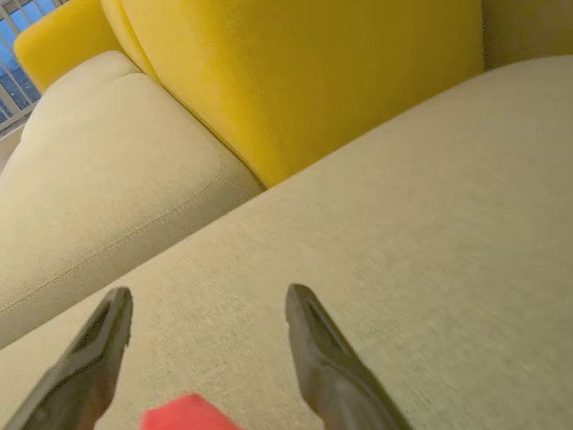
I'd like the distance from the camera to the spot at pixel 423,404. around 19.7 centimeters
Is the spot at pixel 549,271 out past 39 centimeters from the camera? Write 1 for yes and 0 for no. 0
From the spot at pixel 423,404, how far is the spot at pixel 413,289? around 7.0 centimeters
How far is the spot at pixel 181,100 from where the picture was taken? around 85.3 centimeters
